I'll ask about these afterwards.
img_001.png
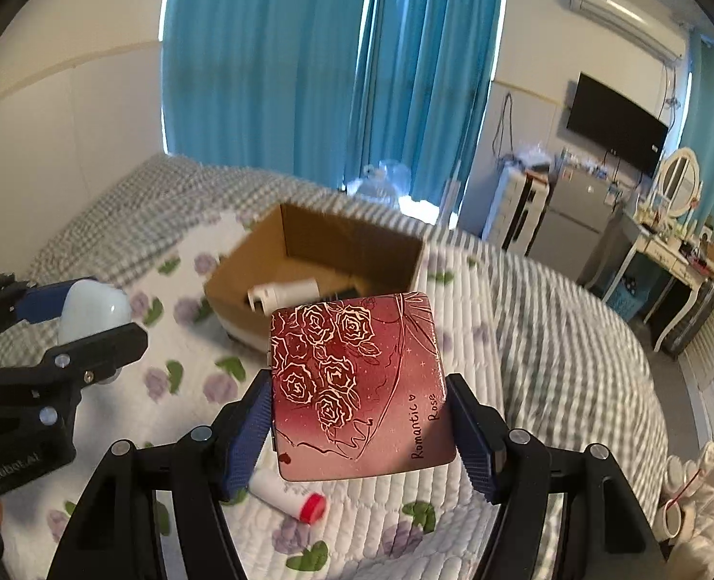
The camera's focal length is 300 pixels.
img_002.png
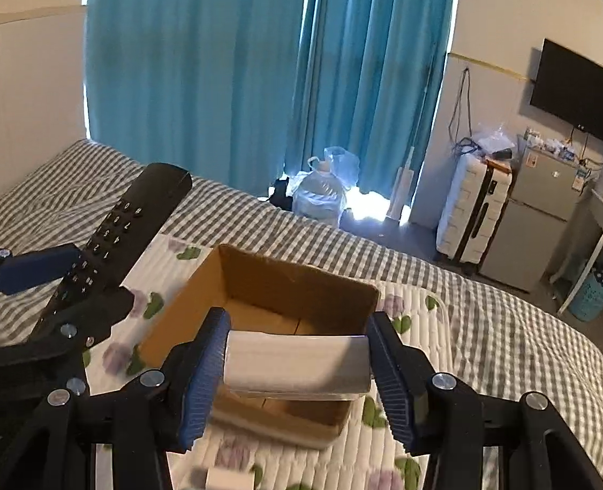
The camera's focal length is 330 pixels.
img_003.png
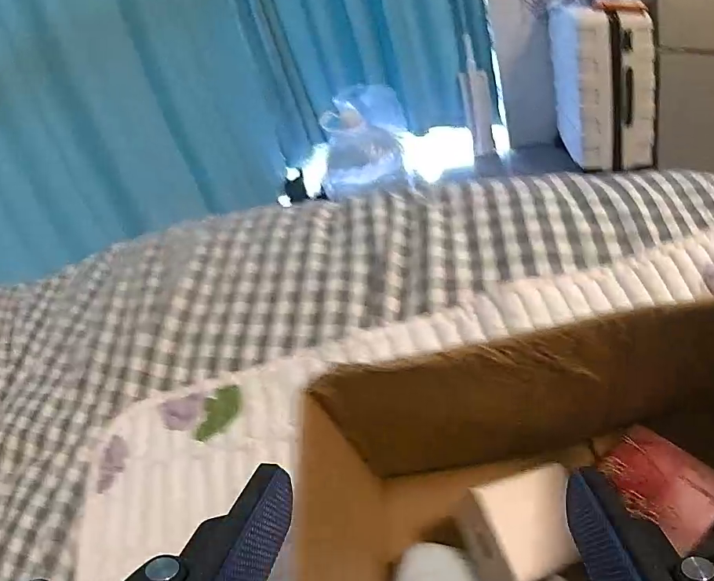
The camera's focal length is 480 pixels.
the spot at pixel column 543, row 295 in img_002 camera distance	164.0cm
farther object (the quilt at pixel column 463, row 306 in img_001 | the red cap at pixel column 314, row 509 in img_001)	the quilt
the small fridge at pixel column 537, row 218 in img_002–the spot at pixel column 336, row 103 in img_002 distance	149.1cm
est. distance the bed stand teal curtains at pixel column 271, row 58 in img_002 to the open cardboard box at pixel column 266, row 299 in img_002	169.2cm
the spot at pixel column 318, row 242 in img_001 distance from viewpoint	45.4cm
